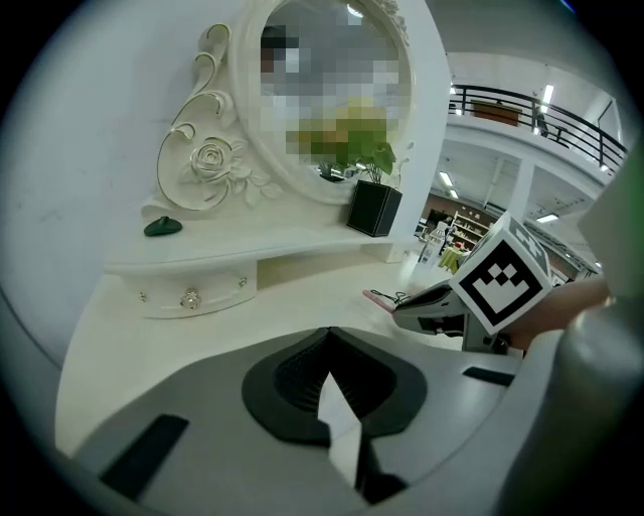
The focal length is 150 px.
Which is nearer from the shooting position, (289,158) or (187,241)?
(187,241)

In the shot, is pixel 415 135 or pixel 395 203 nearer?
pixel 395 203

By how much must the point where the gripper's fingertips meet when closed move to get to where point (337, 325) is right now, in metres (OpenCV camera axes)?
(0.011, 0.047, 0.099)

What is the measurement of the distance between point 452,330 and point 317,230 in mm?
269

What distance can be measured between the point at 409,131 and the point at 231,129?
511 millimetres

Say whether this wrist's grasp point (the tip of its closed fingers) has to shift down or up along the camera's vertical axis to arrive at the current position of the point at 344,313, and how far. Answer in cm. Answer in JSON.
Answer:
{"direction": "down", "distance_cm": 3.9}

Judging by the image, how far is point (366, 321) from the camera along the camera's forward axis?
0.739 ft

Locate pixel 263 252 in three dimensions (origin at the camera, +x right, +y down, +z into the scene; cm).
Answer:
(-7.2, -0.4, 17.3)

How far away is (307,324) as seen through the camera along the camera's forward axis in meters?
0.200

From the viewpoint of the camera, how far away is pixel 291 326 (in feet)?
0.626

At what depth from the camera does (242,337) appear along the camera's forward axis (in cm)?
15.7

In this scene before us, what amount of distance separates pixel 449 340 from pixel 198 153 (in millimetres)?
503

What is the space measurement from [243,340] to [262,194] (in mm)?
235

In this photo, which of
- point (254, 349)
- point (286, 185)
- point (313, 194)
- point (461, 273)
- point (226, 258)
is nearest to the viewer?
point (254, 349)

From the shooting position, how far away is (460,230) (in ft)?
10.956

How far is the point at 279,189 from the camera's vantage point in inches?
10.61

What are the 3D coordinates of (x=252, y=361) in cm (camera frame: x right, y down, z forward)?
(-3.4, 5.0, 6.0)

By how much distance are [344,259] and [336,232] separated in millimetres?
120

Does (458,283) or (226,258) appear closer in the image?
(458,283)

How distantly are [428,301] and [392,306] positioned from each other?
0.081 meters

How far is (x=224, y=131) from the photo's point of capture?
0.542 feet

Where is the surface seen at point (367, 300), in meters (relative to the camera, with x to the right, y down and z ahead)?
(0.082, 0.085, 0.275)

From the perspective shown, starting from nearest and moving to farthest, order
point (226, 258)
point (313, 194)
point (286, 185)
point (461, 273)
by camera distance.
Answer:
1. point (461, 273)
2. point (226, 258)
3. point (286, 185)
4. point (313, 194)

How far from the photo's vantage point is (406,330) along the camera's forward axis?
0.725ft

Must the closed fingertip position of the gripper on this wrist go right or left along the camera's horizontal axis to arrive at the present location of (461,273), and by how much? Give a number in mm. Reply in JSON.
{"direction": "right", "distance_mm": 109}

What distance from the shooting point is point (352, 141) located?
21.8cm

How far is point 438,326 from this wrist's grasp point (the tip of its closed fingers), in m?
0.139
